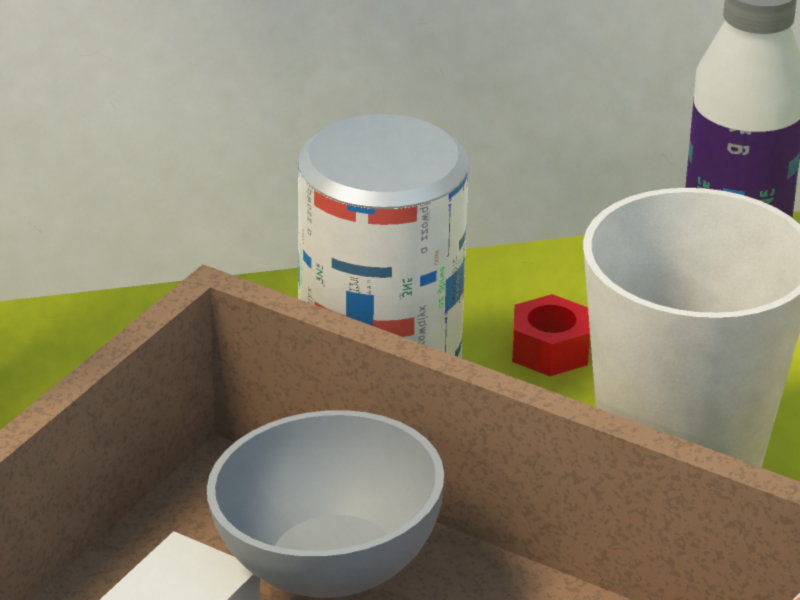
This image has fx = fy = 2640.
Q1. Does the point at [176, 373] fall at a range of less than 2000 mm from the camera?
A1. Yep

Q2. does the camera sit more than 1500 mm from the cup at [689, 352]
A2. Nope

Q3. Tell me if the bowl at [327, 500] is beyond 2000 mm from the camera.
A3. Nope

